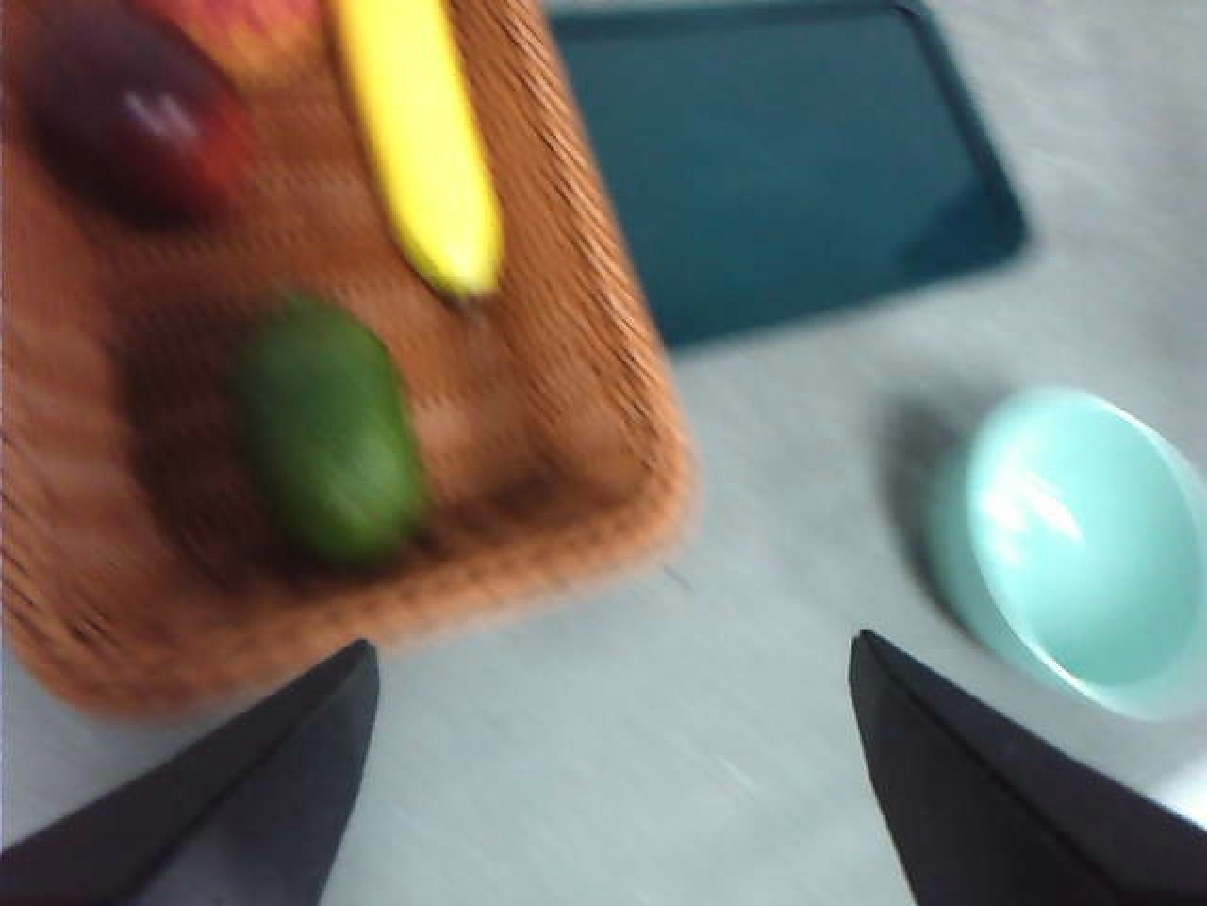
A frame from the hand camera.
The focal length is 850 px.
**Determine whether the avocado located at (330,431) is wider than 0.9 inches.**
Yes.

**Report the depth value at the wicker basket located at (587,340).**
About 12.0 inches.

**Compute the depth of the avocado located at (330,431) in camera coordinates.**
About 10.0 inches.

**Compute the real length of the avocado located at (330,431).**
About 3.5 inches.

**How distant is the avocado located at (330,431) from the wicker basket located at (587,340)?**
About 3.8 inches.

